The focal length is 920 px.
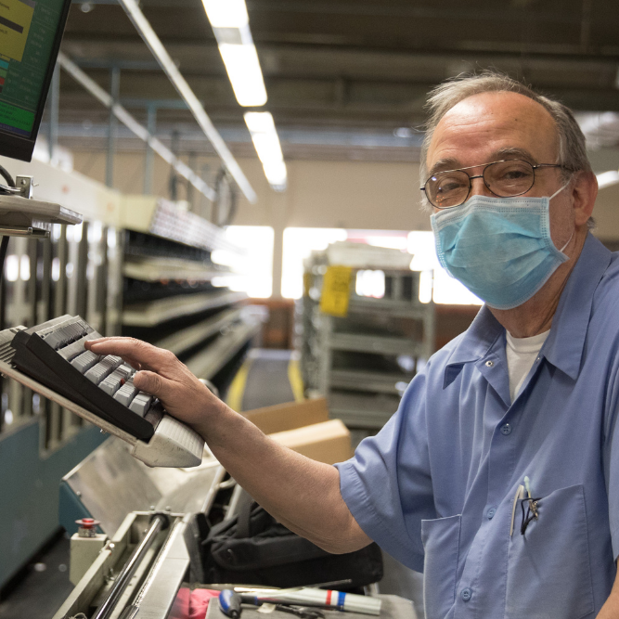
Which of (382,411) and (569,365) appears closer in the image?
(569,365)

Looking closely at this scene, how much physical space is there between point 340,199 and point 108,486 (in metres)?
17.0

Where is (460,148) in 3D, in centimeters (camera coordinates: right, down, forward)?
(24, -26, 149)

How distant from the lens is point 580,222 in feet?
5.08

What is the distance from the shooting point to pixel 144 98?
970 centimetres

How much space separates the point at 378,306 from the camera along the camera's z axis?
6.60m

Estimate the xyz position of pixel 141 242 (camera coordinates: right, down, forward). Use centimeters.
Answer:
(-153, -61, 834)

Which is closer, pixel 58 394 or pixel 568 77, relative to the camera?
pixel 58 394

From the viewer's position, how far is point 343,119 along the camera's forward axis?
1204cm

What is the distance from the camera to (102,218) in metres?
6.56

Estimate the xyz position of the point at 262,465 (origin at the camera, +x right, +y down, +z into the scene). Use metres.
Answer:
(-0.08, 0.28, 1.61)

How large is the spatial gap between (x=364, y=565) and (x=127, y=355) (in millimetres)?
947

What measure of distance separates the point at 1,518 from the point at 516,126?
377 cm

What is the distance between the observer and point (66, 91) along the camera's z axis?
12.2 m

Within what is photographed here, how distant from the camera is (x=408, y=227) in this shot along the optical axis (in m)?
19.0

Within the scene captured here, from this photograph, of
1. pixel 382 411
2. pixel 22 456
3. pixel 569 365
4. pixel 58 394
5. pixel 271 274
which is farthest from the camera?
pixel 271 274

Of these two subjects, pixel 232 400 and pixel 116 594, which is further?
pixel 232 400

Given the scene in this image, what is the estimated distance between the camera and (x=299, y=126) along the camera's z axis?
13.9 metres

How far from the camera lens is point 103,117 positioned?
14.8 m

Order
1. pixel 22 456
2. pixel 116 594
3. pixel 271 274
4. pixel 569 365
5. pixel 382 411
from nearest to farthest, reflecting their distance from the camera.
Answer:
pixel 569 365 < pixel 116 594 < pixel 22 456 < pixel 382 411 < pixel 271 274

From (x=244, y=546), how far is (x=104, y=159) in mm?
17261

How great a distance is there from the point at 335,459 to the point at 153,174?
671 inches

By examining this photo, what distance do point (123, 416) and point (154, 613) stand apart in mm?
482
